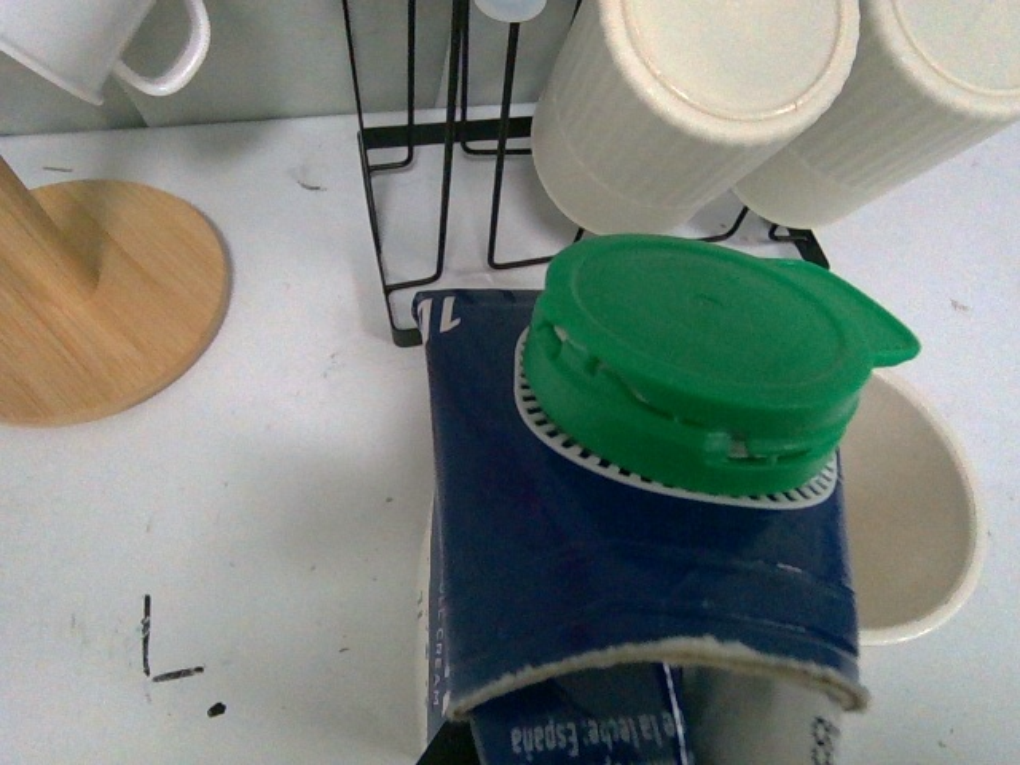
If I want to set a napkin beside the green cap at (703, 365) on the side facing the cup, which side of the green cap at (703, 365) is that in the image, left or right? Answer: Left
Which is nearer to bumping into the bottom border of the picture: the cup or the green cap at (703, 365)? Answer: The green cap
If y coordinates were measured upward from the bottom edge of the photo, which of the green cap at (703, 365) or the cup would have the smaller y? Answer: The green cap
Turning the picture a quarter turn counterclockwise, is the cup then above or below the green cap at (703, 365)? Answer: Below
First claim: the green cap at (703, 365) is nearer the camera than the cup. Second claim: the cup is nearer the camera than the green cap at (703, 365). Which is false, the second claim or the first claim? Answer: The second claim
